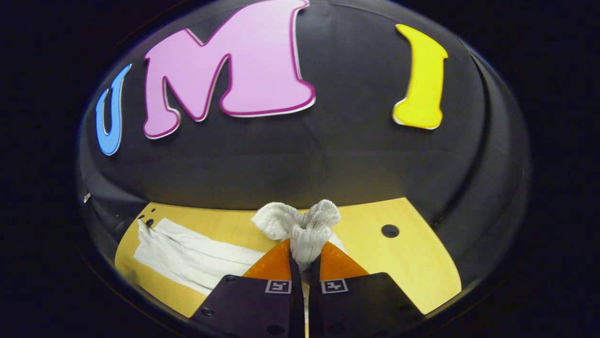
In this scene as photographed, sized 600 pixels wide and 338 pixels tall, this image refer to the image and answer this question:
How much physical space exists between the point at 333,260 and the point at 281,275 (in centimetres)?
3.6

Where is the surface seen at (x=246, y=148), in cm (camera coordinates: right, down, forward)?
(-9.7, -4.3, 26.2)

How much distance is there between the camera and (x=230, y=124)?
0.23 m

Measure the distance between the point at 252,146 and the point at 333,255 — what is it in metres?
0.23

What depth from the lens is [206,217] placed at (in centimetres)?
32.8

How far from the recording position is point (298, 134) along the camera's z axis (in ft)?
0.83

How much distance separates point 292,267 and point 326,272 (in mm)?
21

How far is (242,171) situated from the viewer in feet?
0.97

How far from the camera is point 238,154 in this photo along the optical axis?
26.9cm

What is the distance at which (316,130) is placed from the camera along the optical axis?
9.83 inches

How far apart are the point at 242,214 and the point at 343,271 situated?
33.4 centimetres

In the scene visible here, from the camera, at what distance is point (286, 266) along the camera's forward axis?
0.07 m

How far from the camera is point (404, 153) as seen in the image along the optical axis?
0.970 feet

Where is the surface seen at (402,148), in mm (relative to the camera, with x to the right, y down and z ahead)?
(230, -53, 286)

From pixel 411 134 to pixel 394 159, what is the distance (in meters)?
0.08

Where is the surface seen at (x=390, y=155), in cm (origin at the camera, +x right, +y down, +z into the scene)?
(20.0, -3.5, 29.7)

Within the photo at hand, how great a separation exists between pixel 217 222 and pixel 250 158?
0.671ft

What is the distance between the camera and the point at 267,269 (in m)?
0.07
